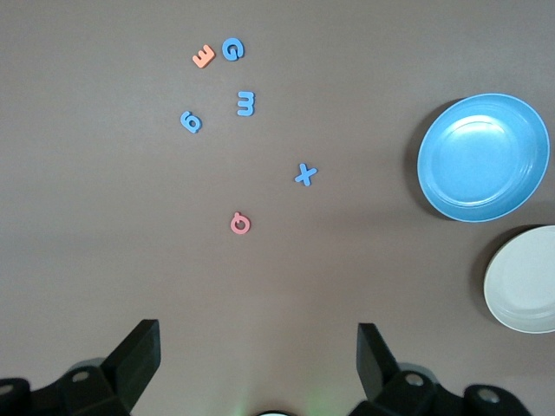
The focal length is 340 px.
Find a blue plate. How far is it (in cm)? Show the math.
Position in the image: (484, 151)
Endpoints: (483, 94), (483, 220)
Size in the image = 220 - 94 = 126 px
Real size ≈ 19.6 cm
Depth = focal length · real size / size in the image = 340 · 19.6 / 126 = 52.9 cm
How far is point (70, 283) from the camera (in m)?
0.63
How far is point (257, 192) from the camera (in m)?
0.57
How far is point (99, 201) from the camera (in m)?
0.59
